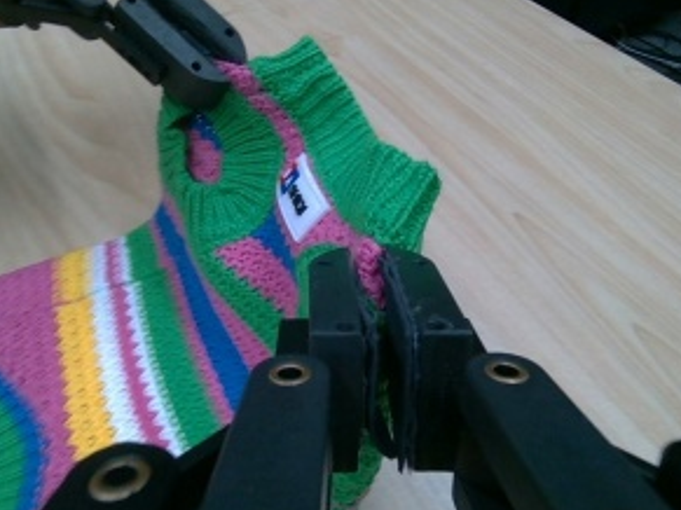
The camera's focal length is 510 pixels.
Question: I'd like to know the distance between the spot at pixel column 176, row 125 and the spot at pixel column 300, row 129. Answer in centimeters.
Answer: 5.3 centimeters

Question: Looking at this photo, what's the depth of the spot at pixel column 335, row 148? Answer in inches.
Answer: 6.2 inches

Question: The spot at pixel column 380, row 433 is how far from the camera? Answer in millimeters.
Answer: 90 millimeters

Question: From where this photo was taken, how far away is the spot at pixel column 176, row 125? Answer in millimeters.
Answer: 187 millimeters

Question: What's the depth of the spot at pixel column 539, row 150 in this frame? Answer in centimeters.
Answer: 29.5 centimeters

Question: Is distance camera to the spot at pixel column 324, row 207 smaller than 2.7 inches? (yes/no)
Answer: No

